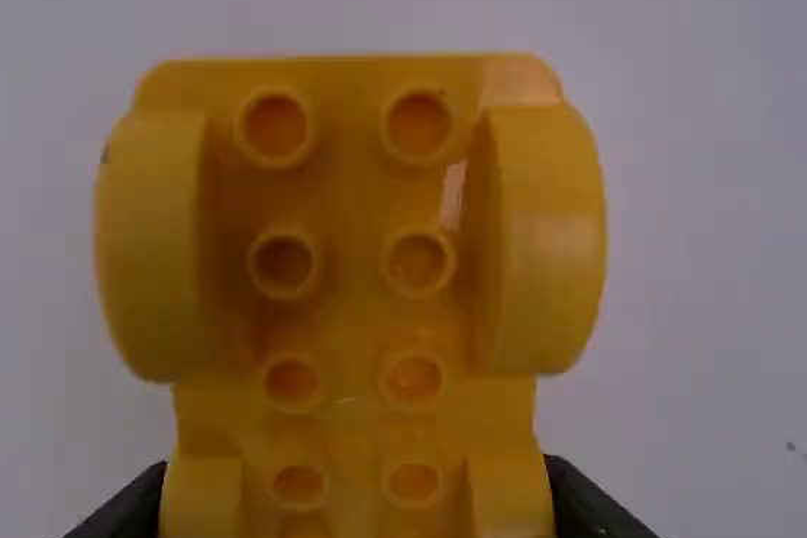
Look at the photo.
Question: Depth estimate for the yellow wheeled block at <351, 319>, please. Roughly is fine. Don't use digits.
Answer: seven centimetres

Question: In the gripper's own frame, what is the left/right and up/down move toward the yellow wheeled block at <351, 319>? Roughly is fine. Don't use digits.
Answer: left zero centimetres and up four centimetres

